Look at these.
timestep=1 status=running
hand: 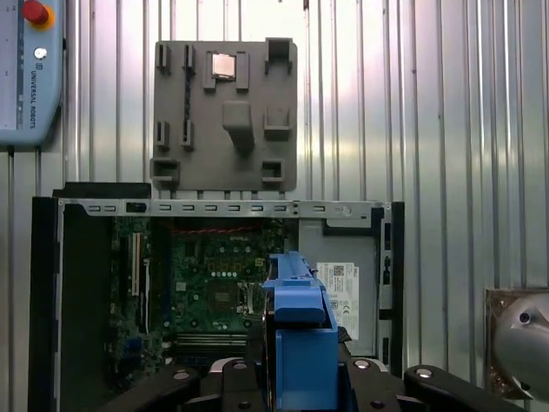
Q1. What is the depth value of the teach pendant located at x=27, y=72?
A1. 47.1cm.

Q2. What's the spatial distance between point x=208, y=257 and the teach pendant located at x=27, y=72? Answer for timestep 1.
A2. 35.9cm.

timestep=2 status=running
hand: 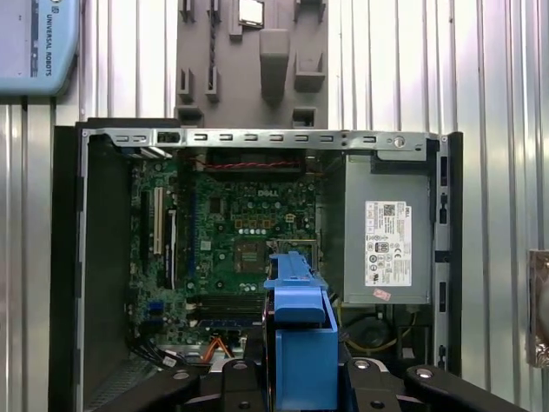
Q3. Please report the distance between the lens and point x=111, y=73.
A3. 47.7cm.

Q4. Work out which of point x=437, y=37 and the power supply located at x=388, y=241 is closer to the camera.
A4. The power supply located at x=388, y=241.

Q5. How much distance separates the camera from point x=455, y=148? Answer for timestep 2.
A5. 30.4cm.

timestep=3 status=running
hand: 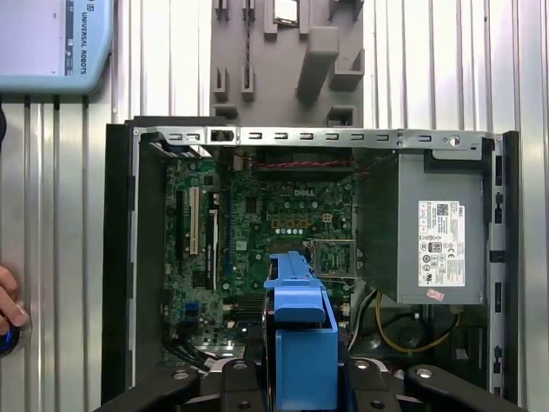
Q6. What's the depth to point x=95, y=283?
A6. 46.3cm.

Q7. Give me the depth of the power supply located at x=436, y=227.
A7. 31.1cm.

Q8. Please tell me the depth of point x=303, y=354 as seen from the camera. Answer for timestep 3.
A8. 12.0cm.

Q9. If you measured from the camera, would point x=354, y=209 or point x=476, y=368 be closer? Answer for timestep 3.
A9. Point x=476, y=368.

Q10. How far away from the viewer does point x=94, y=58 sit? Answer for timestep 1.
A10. 50.9cm.

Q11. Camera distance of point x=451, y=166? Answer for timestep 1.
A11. 51.6cm.

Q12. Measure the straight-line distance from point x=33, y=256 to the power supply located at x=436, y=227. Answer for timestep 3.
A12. 50.2cm.

